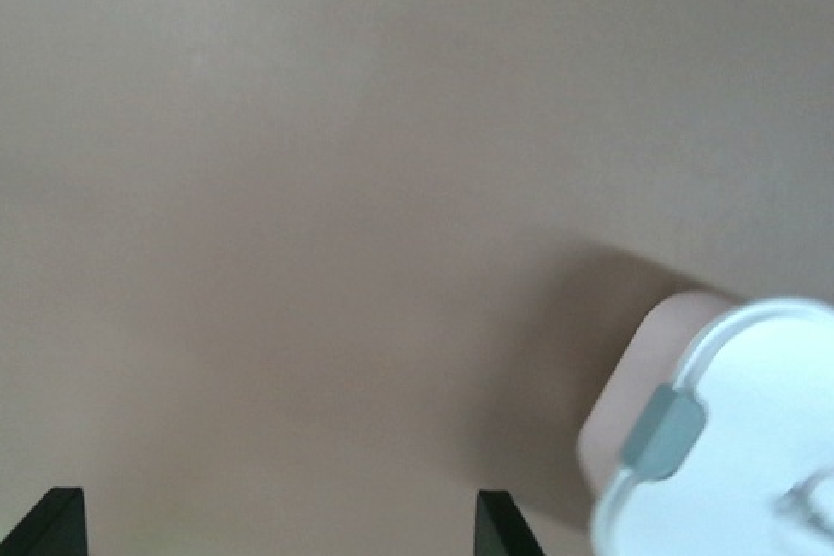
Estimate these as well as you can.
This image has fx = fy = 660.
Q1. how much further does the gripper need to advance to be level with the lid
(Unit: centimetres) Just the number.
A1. 28.3

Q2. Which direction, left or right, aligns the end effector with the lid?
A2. right

